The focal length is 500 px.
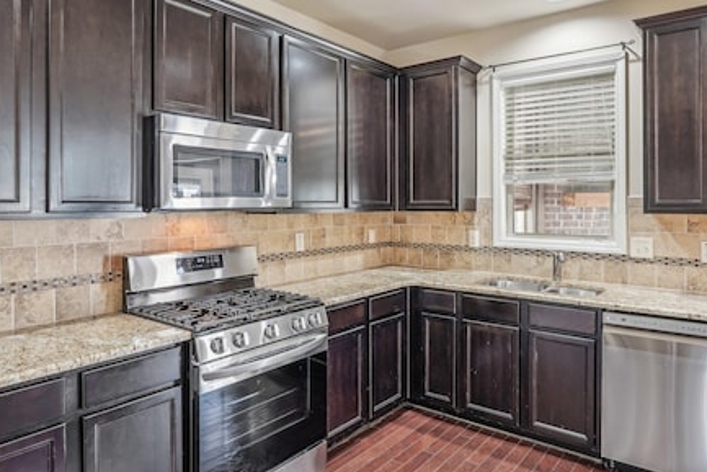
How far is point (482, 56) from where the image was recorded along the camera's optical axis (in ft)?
12.7

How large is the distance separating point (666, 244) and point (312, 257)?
7.88 feet

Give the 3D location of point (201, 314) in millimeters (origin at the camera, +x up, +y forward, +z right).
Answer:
(-376, 2509, -736)

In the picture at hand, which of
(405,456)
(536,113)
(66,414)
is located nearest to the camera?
(66,414)

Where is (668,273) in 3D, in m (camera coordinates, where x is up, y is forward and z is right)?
(-0.23, 3.11, 1.99)

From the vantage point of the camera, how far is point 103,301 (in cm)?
258

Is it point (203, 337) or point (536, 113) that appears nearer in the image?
point (203, 337)

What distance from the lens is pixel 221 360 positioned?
2300 mm

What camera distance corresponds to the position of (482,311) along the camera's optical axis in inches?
130

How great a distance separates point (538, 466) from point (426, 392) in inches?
35.5

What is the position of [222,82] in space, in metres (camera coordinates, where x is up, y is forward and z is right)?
(0.82, 2.66, -0.69)

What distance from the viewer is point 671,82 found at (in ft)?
9.02

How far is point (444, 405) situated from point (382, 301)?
873mm

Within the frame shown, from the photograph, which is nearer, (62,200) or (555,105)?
(62,200)

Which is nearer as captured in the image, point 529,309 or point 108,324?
point 108,324

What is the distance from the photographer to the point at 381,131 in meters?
3.83

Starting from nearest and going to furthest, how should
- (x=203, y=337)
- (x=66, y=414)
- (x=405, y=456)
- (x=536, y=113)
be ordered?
(x=66, y=414)
(x=203, y=337)
(x=405, y=456)
(x=536, y=113)

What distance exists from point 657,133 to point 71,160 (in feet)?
9.95

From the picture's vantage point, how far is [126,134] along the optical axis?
7.51ft

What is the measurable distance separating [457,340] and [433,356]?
0.80ft

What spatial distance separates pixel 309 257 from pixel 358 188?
25.1 inches

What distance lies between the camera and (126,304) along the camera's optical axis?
2616 millimetres

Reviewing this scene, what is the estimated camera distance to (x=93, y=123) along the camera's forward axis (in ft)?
7.15
